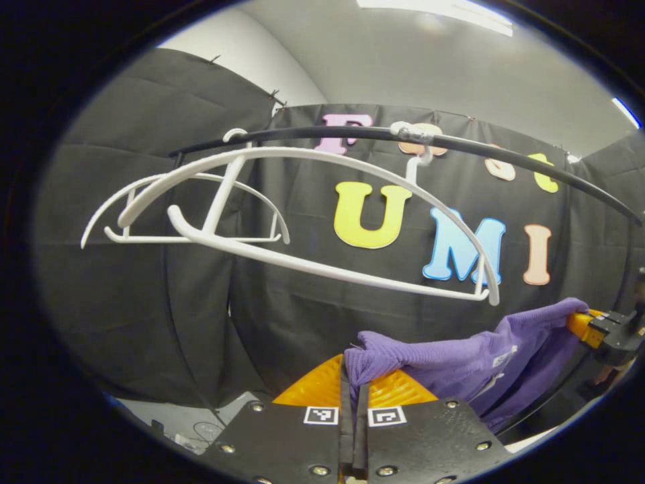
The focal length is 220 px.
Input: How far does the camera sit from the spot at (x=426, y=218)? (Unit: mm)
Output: 794
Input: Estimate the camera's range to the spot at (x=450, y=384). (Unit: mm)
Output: 114
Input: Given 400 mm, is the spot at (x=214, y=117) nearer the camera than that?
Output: No.
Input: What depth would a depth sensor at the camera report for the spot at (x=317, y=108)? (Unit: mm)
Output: 1136
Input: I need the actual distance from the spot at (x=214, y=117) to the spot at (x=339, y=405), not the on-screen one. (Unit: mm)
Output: 1298
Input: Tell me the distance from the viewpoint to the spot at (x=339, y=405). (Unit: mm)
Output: 74
